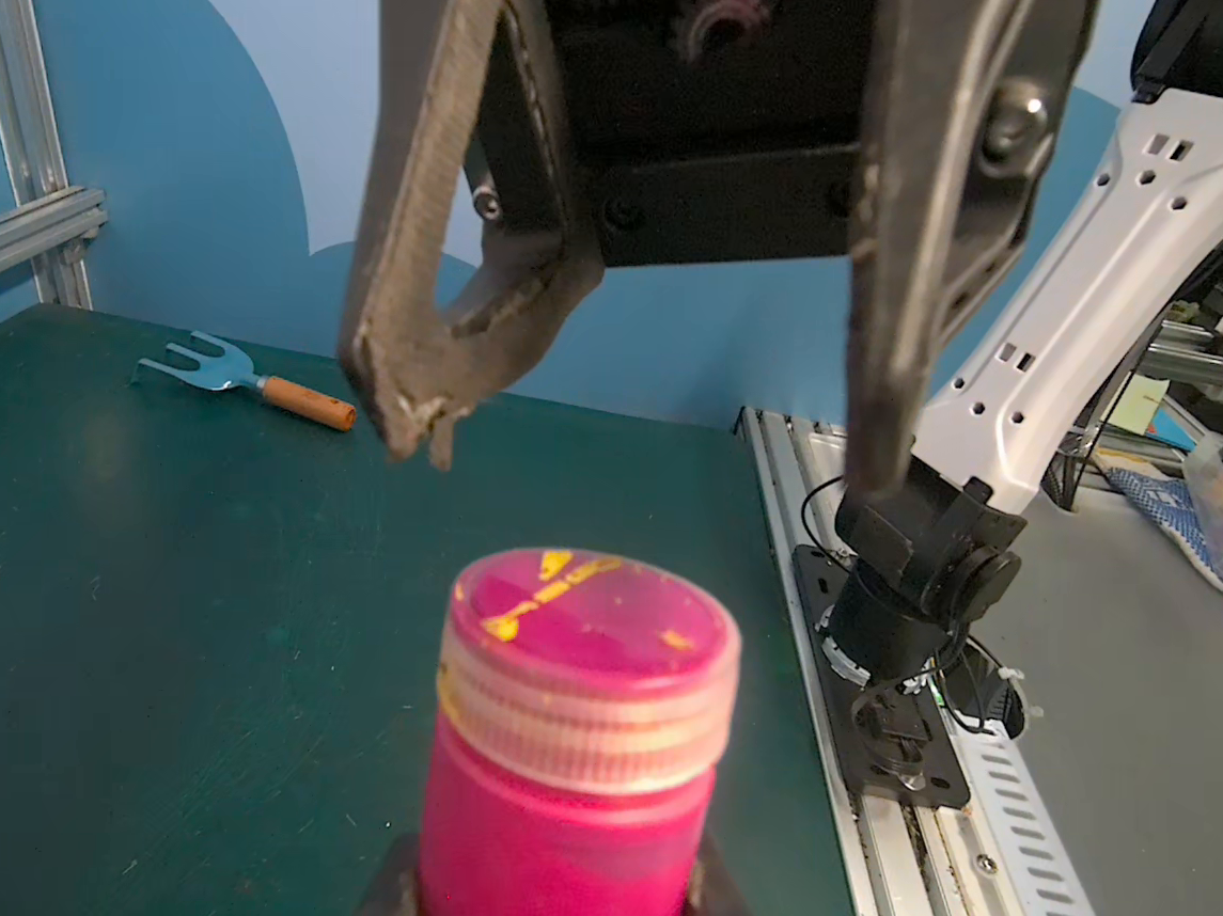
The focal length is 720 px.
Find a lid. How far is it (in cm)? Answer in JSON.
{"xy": [590, 661], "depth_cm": 7.4}
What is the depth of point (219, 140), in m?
0.629
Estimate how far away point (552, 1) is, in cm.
11.7
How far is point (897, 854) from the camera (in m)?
0.378
